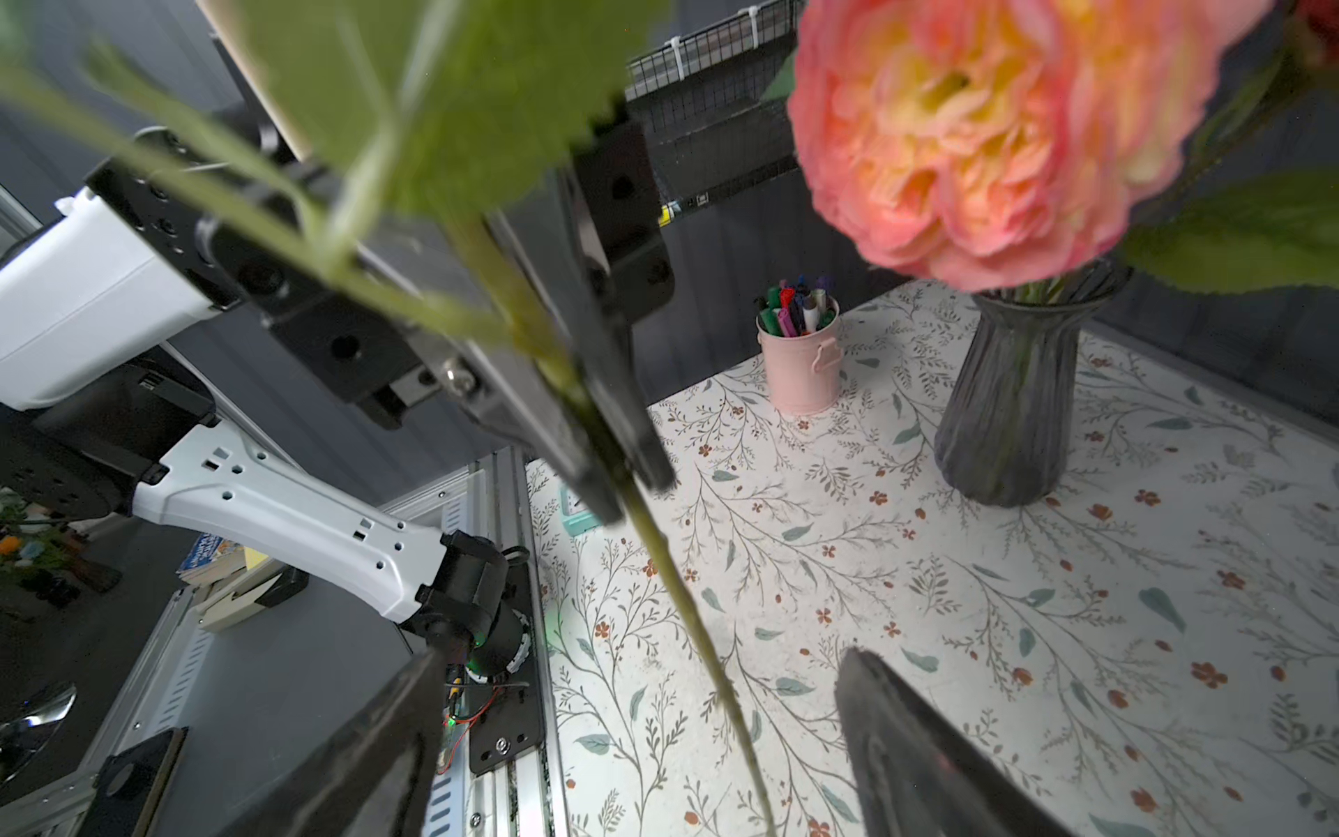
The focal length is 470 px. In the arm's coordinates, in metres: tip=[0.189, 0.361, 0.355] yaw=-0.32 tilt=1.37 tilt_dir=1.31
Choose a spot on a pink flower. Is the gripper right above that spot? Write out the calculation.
Pink flower: at (1043, 149)
Where the gripper would land: below the picture
Gap right in the picture ≈ 0.086 m
Gap up in the picture ≈ 0.045 m
Picture right, in the arm's axes = (cos(yaw), sin(yaw)) = (cos(-0.32), sin(-0.32)) = (0.949, -0.315)
Picture up, in the arm's axes = (-sin(yaw), cos(yaw)) = (0.315, 0.949)
Move = gap right × picture right + gap up × picture up = 0.086 × (0.949, -0.315) + 0.045 × (0.315, 0.949) = (0.096, 0.016) m
Target = tip + move = (0.189, 0.361) + (0.096, 0.016) = (0.285, 0.377) m
Length of the move = √(0.096² + 0.016²) = 0.097 m
Lined up (within 0.02 m)? 0.097 ≥ 0.02, so no
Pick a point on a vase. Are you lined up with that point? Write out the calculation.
Vase: at (1001, 440)
Where the gripper would land: below the picture
Gap right in the picture ≈ 0.243 m
Gap up in the picture ≈ 0.261 m
Picture right, in the arm's axes = (cos(yaw), sin(yaw)) = (cos(-0.32), sin(-0.32)) = (0.949, -0.315)
Picture up, in the arm's axes = (-sin(yaw), cos(yaw)) = (0.315, 0.949)
Move = gap right × picture right + gap up × picture up = 0.243 × (0.949, -0.315) + 0.261 × (0.315, 0.949) = (0.313, 0.171) m
Target = tip + move = (0.189, 0.361) + (0.313, 0.171) = (0.502, 0.532) m
Length of the move = √(0.313² + 0.171²) = 0.357 m
Lined up (within 0.02 m)? 0.357 ≥ 0.02, so no
